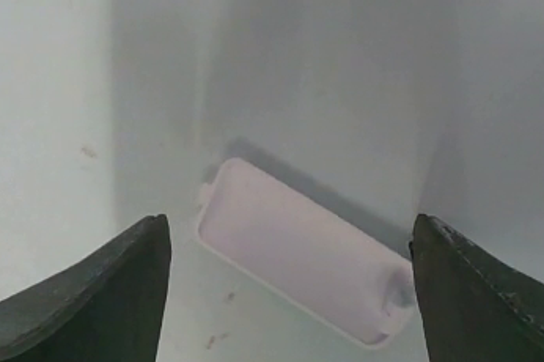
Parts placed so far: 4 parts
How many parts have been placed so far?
4 parts

how long the small white cover at (301, 271) is? Roughly is fine.
0.07 m

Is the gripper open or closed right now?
The gripper is open, with a gap between its two fingers.

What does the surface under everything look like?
It is a plain, pale grey surface with a few small brownish marks.

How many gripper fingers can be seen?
Two gripper fingers can be seen.

